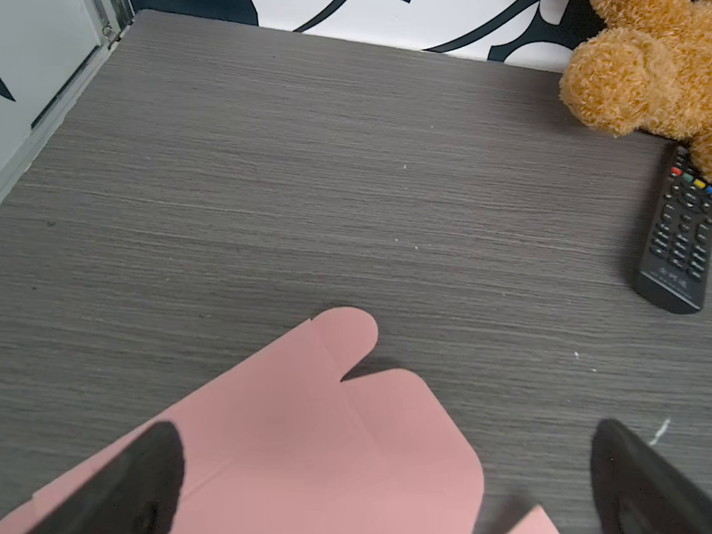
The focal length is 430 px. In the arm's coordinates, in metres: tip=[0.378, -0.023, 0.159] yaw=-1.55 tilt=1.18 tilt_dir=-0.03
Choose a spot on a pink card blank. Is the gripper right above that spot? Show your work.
Pink card blank: pixel (334, 490)
Where the gripper would land: (343, 531)
Offset right in the picture ≈ -0.005 m
Offset up in the picture ≈ 0.016 m
Picture right, in the arm's axes = (cos(yaw), sin(yaw)) = (cos(-1.55), sin(-1.55)) = (0.021, -1.000)
Picture up, in the arm's axes = (-sin(yaw), cos(yaw)) = (1.000, 0.021)
Move = offset right × picture right + offset up × picture up = -0.005 × (0.021, -1.000) + 0.016 × (1.000, 0.021) = (0.016, 0.005) m
Target = tip + move = (0.378, -0.023) + (0.016, 0.005) = (0.394, -0.018) m
Distance to move = √(0.016² + 0.005²) = 0.017 m
Lined up (within 0.02 m)? 0.017 < 0.02, so yes
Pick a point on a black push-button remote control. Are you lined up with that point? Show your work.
Black push-button remote control: pixel (671, 276)
Where the gripper would land: (343, 531)
Offset right in the picture ≈ 0.213 m
Offset up in the picture ≈ 0.128 m
Picture right, in the arm's axes = (cos(yaw), sin(yaw)) = (cos(-1.55), sin(-1.55)) = (0.021, -1.000)
Picture up, in the arm's axes = (-sin(yaw), cos(yaw)) = (1.000, 0.021)
Move = offset right × picture right + offset up × picture up = 0.213 × (0.021, -1.000) + 0.128 × (1.000, 0.021) = (0.132, -0.210) m
Target = tip + move = (0.378, -0.023) + (0.132, -0.210) = (0.510, -0.233) m
Distance to move = √(0.132² + (-0.210)²) = 0.248 m
Lined up (within 0.02 m)? 0.248 ≥ 0.02, so no
